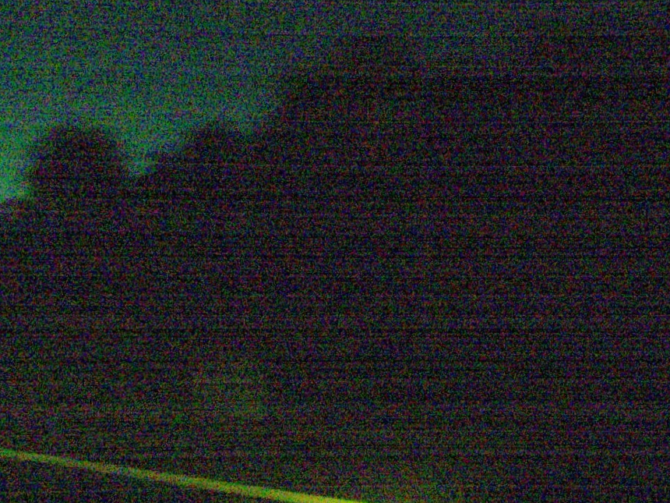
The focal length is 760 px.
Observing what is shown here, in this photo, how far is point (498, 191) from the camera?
1932cm

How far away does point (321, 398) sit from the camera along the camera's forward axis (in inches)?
606

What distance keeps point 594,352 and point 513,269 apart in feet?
17.6

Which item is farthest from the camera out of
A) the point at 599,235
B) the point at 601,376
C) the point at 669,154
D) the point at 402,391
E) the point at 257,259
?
the point at 257,259

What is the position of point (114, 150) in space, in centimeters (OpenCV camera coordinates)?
(-961, -426, 3730)

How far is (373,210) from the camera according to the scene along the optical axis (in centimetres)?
2039

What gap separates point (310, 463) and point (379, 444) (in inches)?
58.4

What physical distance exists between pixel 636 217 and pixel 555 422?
32.9ft

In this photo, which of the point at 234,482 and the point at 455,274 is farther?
the point at 455,274

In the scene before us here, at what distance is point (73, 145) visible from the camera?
112 ft

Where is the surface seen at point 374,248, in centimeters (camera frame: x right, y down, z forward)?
(126, -11, 2441)

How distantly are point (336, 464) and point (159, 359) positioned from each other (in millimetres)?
13077

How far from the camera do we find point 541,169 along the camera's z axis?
19.3m

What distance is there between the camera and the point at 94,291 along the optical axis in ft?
88.6

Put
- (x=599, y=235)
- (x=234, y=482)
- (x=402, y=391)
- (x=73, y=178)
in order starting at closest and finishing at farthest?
(x=234, y=482) < (x=402, y=391) < (x=599, y=235) < (x=73, y=178)

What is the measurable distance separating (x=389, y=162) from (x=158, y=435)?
1047 cm

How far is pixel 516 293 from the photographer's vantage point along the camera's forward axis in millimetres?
16955

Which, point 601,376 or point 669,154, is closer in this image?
point 601,376

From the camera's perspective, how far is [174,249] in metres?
29.7

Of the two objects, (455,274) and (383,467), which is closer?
(383,467)

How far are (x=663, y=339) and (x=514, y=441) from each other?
410 centimetres

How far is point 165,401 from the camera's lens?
52.1ft

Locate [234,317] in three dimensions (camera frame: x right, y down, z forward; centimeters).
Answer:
(-269, 179, 2190)
